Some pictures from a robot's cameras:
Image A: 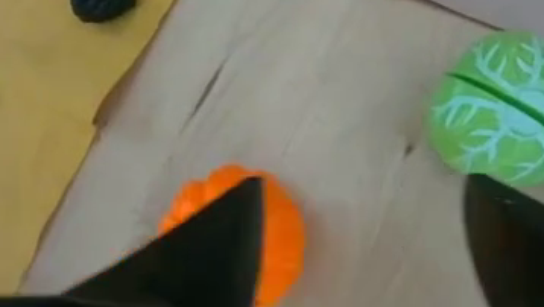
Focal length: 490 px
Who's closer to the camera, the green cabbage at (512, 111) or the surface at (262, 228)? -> the surface at (262, 228)
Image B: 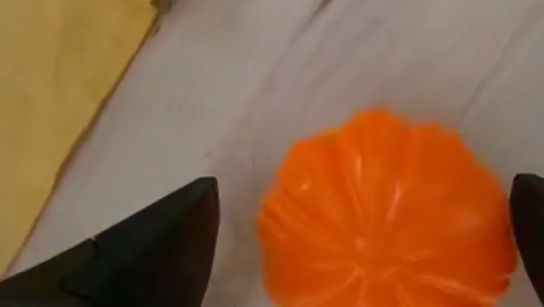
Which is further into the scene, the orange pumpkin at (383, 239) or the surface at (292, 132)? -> the surface at (292, 132)
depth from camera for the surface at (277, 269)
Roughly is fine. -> ~10 centimetres
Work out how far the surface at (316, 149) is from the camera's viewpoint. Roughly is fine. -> ~10 centimetres
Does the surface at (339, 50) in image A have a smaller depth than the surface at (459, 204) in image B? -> no
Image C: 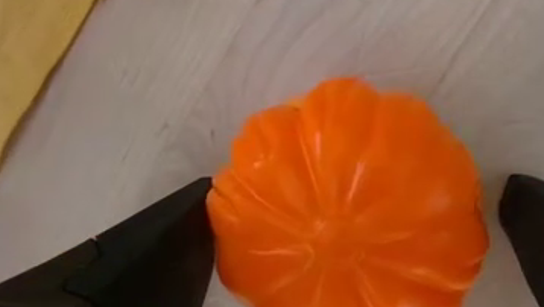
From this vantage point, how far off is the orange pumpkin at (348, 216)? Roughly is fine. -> ~8 centimetres
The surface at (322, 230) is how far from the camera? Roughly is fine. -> ~8 centimetres
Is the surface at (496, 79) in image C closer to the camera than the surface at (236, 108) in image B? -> yes
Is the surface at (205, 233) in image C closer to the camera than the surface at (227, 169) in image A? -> yes
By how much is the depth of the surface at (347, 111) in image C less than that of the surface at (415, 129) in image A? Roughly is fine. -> 11 centimetres
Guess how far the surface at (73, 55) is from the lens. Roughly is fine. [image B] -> ~13 centimetres
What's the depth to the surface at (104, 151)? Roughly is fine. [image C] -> ~12 centimetres
